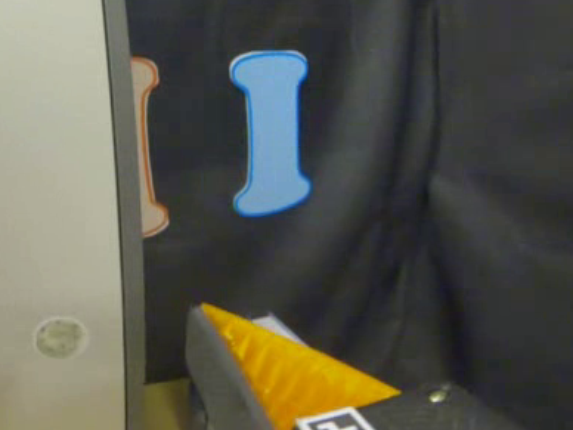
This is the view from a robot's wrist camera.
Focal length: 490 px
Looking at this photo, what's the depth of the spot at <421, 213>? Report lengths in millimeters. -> 1008 millimeters
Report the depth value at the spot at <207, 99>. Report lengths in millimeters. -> 768 millimeters
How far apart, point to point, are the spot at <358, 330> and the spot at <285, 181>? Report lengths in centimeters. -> 46.4 centimeters
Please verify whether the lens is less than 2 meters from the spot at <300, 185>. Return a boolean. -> True
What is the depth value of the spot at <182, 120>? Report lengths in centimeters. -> 75.0 centimeters
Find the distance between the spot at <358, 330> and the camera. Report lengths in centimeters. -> 108.6 centimeters
